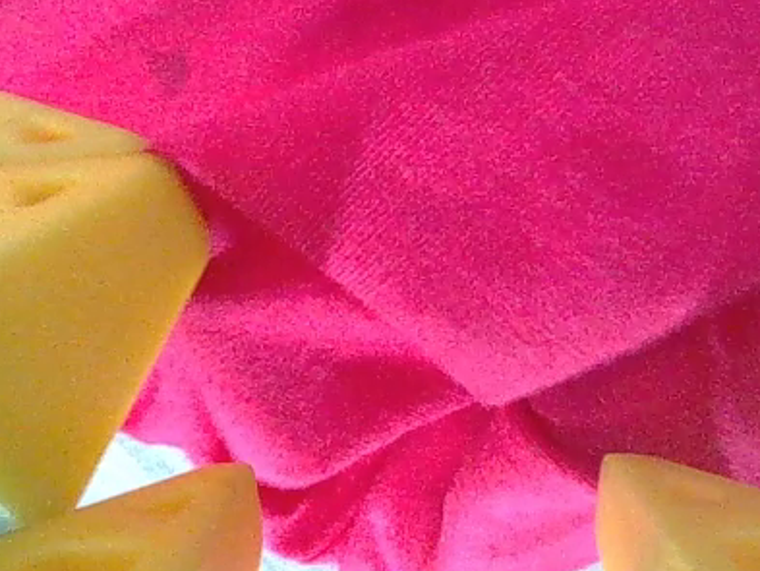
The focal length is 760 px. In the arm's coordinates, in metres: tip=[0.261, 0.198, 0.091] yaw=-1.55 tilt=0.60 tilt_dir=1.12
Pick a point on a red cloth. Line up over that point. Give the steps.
Red cloth: at (424, 20)
Spot straight below the gripper: (516, 414)
Gap right in the picture: about -0.043 m
Gap up in the picture: about 0.063 m
Picture right, in the arm's axes = (cos(yaw), sin(yaw)) = (cos(-1.55), sin(-1.55)) = (0.021, -1.000)
Picture up, in the arm's axes = (-sin(yaw), cos(yaw)) = (1.000, 0.021)
Move = gap right * picture right + gap up * picture up = -0.043 * (0.021, -1.000) + 0.063 * (1.000, 0.021) = (0.062, 0.044) m
Target = tip + move = (0.261, 0.198) + (0.062, 0.044) = (0.323, 0.242) m
Distance to move = sqrt(0.062^2 + 0.044^2) = 0.076 m
Already lined up (within 0.02 m)? 0.076 >= 0.02, so no
